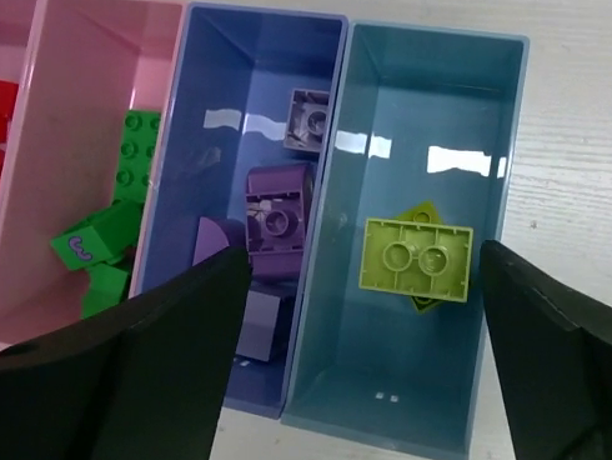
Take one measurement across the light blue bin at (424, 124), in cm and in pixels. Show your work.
Physical size: about 16.6 cm
Edge pixels: (374, 444), (435, 31)
Apparent size = sqrt((435 - 374)^2 + (444 - 31)^2) = 417 px
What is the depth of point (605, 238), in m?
0.252
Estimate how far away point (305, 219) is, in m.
0.251
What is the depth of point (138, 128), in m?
0.281
